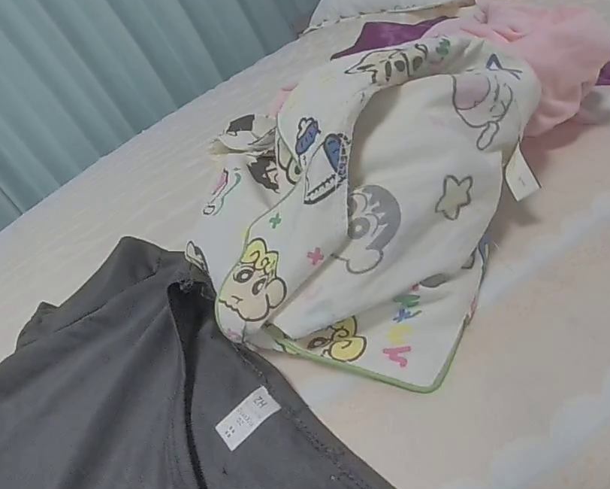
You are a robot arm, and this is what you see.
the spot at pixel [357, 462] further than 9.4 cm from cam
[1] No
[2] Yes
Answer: [2] Yes
